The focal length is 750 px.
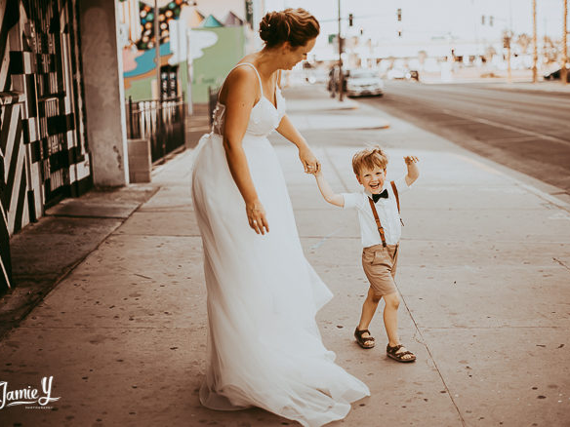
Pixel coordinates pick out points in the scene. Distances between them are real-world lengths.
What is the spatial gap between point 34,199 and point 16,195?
1.43 feet

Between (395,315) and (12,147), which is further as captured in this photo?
(12,147)

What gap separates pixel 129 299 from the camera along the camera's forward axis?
206 inches

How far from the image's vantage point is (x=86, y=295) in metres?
5.30

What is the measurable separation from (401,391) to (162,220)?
15.4 feet

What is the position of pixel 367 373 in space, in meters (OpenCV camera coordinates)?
(0.44, 0.85, 3.98)

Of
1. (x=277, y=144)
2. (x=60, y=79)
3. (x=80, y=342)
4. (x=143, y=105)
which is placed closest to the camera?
(x=80, y=342)

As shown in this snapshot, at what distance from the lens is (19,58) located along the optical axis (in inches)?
292

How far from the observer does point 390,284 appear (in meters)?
4.14

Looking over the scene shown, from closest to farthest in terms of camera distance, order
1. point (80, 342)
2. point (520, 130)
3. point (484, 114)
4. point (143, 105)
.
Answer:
point (80, 342), point (143, 105), point (520, 130), point (484, 114)

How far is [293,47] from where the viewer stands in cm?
340

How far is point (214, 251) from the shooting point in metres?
3.45

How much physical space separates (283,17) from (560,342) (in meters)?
2.51

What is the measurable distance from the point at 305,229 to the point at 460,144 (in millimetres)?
10456

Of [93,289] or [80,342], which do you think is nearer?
[80,342]

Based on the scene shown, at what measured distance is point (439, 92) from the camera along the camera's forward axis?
49040 mm

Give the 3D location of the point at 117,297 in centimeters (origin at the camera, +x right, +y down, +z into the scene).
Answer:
(-117, 59, 526)

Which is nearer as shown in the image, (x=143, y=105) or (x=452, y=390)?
(x=452, y=390)

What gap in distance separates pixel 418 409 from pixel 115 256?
358cm

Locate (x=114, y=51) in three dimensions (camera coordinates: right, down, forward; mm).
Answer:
(-2210, -2109, 9738)

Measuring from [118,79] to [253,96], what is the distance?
686cm

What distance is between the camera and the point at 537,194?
9626mm

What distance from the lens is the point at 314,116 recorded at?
25.6 metres
